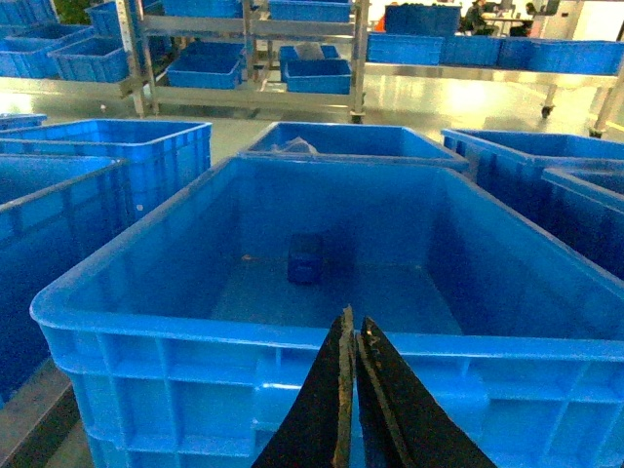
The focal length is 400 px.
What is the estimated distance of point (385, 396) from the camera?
73 mm

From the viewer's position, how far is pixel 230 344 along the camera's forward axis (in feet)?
0.589

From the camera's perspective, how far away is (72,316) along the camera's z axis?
17.9 centimetres

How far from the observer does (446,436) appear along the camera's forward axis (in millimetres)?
64

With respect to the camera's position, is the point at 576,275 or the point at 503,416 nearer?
the point at 503,416

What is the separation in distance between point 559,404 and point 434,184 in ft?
1.333

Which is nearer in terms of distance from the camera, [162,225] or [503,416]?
[503,416]

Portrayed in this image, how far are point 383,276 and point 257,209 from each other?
0.210 meters

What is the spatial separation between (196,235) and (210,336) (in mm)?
249

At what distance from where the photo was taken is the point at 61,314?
0.592 ft

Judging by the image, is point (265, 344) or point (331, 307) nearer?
point (265, 344)

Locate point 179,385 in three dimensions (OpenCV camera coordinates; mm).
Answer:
(-70, 71, 195)

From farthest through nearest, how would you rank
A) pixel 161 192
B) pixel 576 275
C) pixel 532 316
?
pixel 161 192 > pixel 532 316 > pixel 576 275

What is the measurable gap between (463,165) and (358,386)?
1.814 ft

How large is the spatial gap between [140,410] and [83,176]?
1.073ft

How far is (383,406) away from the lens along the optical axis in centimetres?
7.2

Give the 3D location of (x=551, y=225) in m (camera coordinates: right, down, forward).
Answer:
(0.325, -0.026, 0.553)

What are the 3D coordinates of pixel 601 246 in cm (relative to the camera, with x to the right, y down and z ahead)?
(32.3, 0.3, 45.1)

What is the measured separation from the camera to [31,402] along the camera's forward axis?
313 mm

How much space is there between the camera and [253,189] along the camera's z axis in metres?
0.577

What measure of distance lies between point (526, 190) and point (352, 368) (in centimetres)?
62.2

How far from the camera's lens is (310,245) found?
0.561m

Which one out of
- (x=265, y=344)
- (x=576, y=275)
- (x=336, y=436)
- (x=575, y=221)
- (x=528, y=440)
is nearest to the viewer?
(x=336, y=436)
